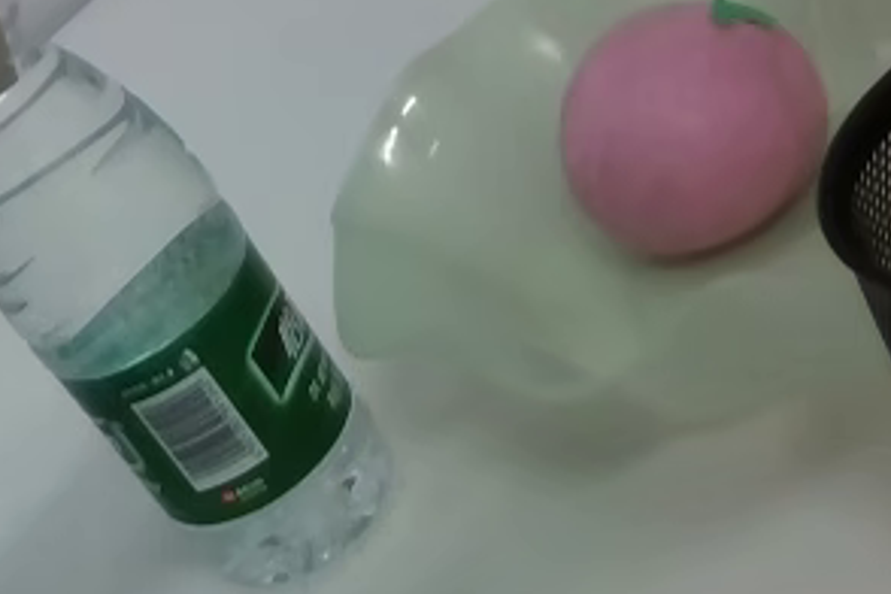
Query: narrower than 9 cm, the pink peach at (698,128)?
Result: Yes
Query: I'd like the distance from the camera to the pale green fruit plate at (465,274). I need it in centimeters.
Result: About 49.0 cm
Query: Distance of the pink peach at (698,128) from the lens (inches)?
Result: About 17.5 in
